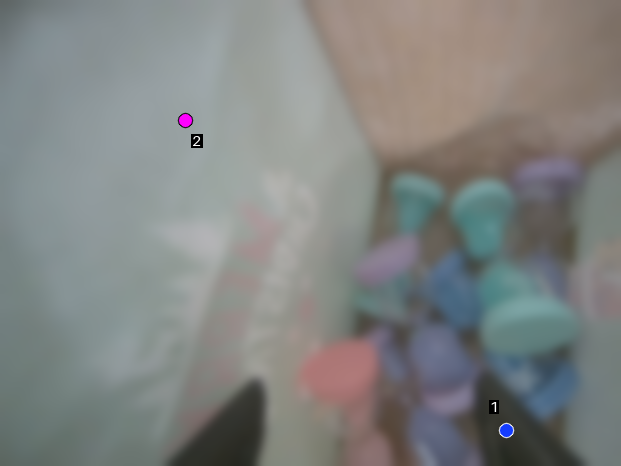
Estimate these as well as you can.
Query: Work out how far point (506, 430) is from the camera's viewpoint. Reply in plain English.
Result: Relative to the camera, point (506, 430) sits at a depth of 6.3 cm.
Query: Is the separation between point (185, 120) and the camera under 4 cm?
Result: No
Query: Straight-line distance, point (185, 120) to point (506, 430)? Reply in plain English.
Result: The segment joining point (185, 120) and point (506, 430) has a length of 11.6 cm.
